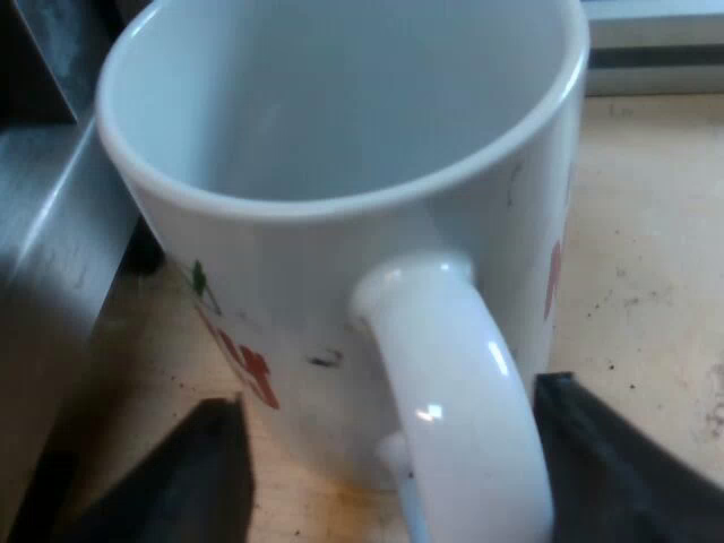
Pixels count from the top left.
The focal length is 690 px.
(1) What is the depth value of the point at (49, 70)? Answer in a sentence.
Solution: Seen from the camera, the point at (49, 70) lies at a depth of 17.0 centimeters.
(2) Say which is more distant from the camera: the point at (151, 350) or the point at (464, 381). Answer in a sentence.
Solution: Looking at the point at (151, 350) and the point at (464, 381), the one further back is the point at (151, 350).
(3) Checking: how far is the point at (68, 28) from my camera right now? Answer in a sentence.
Solution: The estimated depth of the point at (68, 28) from the camera is 17.5 centimeters.
(4) I want to know how far the point at (463, 197) is from the camera. Answer in a sentence.
Solution: The estimated depth of the point at (463, 197) from the camera is 9.6 centimeters.
(5) Report the depth value at the point at (163, 154). Answer in a sentence.
Solution: The point at (163, 154) sits 13.6 centimeters from the camera.
